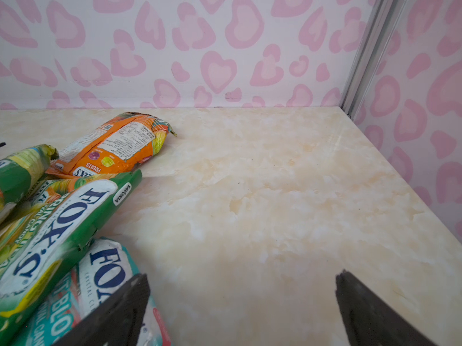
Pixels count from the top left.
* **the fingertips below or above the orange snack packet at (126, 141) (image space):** Below
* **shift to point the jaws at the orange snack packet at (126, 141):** 15.5 cm left, 0.9 cm up
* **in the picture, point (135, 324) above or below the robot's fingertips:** Below
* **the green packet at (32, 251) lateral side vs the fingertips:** Left
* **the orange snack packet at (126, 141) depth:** 25.9 cm
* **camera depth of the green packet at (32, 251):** 13.6 cm
